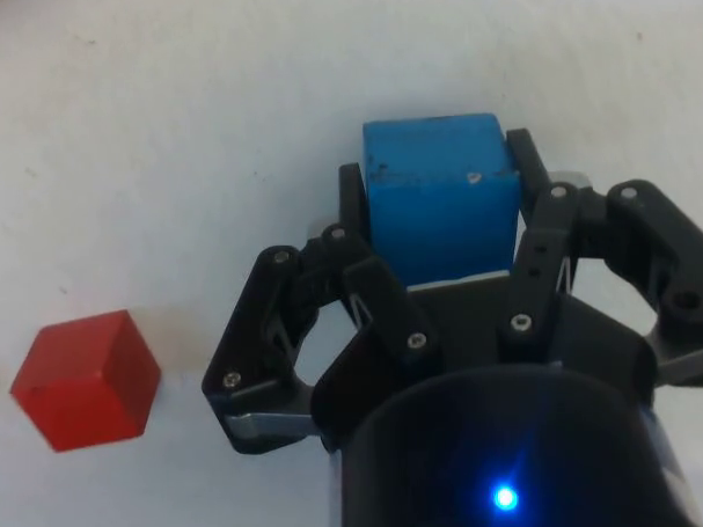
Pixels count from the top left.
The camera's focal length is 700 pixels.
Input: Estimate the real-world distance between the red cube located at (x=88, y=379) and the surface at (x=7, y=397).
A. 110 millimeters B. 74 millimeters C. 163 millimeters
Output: A
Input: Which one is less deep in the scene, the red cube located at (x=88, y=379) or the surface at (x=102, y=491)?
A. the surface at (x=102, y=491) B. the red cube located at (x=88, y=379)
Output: B
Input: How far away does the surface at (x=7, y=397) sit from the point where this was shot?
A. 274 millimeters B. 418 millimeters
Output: B
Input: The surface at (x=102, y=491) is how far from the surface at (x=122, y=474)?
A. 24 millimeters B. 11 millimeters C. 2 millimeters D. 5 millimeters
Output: A
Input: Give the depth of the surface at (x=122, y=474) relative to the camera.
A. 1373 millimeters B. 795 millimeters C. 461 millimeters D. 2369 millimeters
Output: C
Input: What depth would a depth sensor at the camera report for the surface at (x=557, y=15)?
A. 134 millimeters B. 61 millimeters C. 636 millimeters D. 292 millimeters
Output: D
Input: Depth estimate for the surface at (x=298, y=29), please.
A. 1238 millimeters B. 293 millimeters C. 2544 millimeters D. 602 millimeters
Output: B
